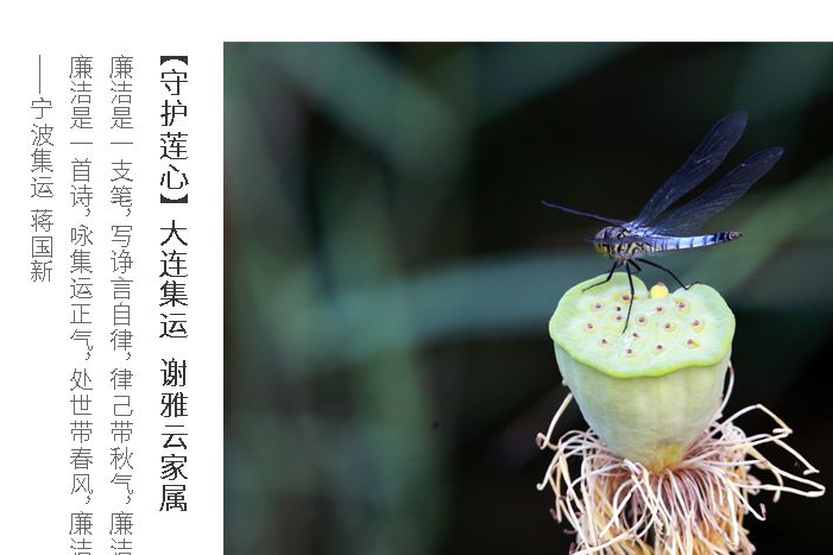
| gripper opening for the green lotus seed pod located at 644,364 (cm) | 3.6 |
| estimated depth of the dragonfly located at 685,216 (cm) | 35.8 |
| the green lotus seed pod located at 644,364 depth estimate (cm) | 29.0 |
